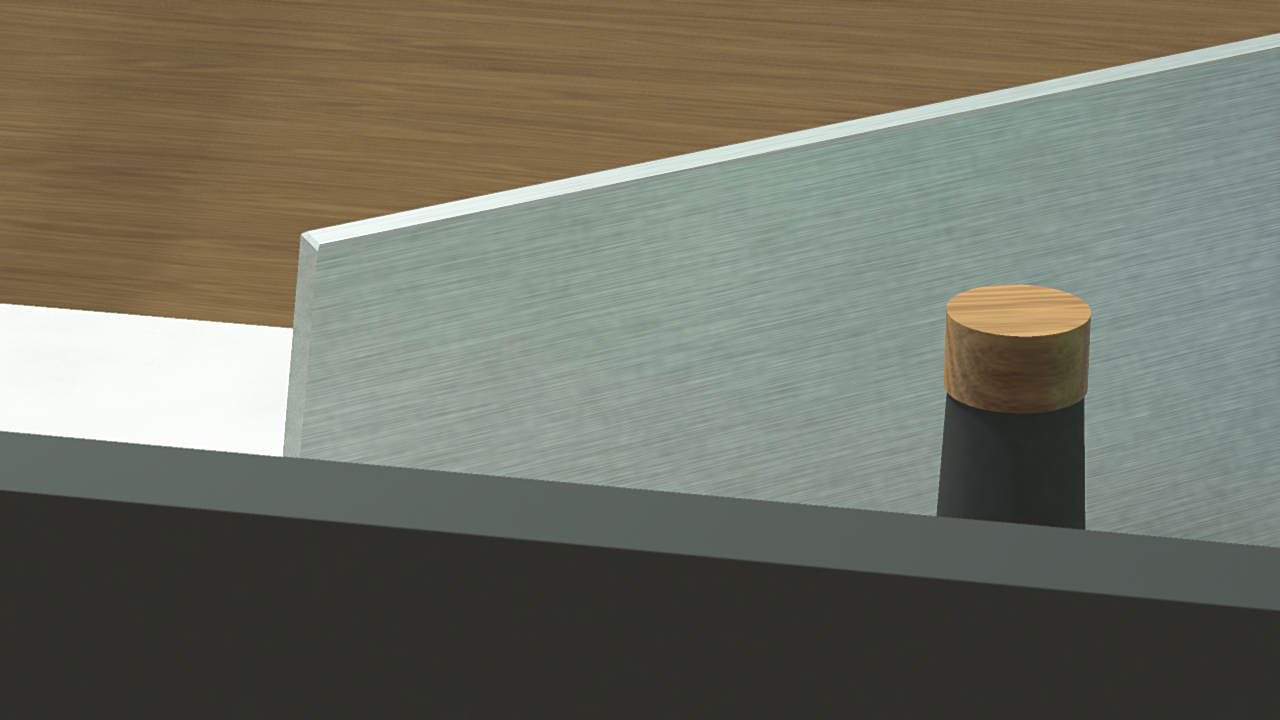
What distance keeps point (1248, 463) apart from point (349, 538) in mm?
654

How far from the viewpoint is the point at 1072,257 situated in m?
1.15

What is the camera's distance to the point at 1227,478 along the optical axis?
122.8cm

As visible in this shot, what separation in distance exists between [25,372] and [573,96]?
251.6cm

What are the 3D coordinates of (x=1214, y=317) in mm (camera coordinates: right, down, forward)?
(152, -11, 1191)

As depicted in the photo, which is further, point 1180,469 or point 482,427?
point 1180,469

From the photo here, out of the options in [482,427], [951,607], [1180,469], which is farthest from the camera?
[1180,469]

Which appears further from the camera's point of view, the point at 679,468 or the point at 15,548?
the point at 679,468

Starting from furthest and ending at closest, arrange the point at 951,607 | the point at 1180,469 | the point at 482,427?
the point at 1180,469 → the point at 482,427 → the point at 951,607

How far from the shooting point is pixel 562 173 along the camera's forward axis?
3828 millimetres

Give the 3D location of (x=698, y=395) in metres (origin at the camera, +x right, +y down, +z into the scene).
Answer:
(0.014, 0.009, 1.101)

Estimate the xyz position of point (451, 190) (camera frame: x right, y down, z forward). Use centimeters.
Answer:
(-15.8, -14.2, 378.6)

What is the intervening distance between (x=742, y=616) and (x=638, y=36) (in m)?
3.60

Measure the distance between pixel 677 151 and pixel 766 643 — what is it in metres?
3.29

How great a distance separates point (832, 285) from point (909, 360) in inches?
1.57

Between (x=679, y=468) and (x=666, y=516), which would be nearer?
(x=666, y=516)

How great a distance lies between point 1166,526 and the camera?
1224mm

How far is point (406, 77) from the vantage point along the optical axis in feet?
13.35

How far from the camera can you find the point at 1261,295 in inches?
47.10

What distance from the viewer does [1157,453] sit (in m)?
1.21

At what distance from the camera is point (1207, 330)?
119.2cm

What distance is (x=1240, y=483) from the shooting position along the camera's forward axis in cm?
123.2

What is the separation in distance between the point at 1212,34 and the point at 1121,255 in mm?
3080
